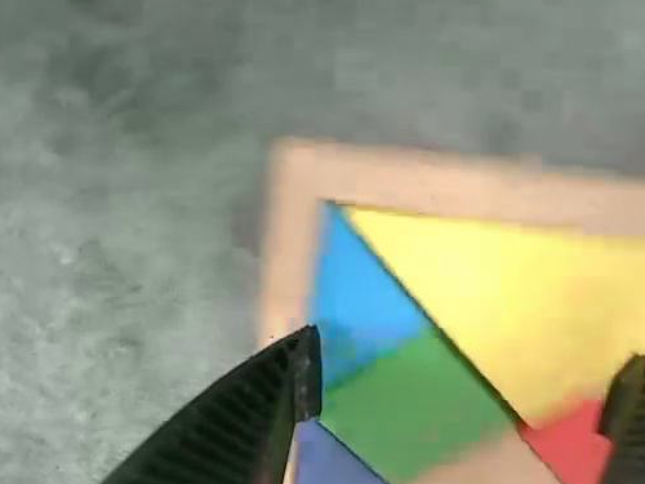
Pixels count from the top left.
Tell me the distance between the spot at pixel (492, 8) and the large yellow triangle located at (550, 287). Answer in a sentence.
In the real scene, the spot at pixel (492, 8) and the large yellow triangle located at (550, 287) are separated by 5.8 centimetres, point to point.
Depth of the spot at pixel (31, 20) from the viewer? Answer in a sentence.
The distance from the camera to the spot at pixel (31, 20) is 11.3 centimetres.
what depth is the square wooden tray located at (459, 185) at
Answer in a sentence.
In this image, the depth of the square wooden tray located at (459, 185) is roughly 11.5 centimetres.
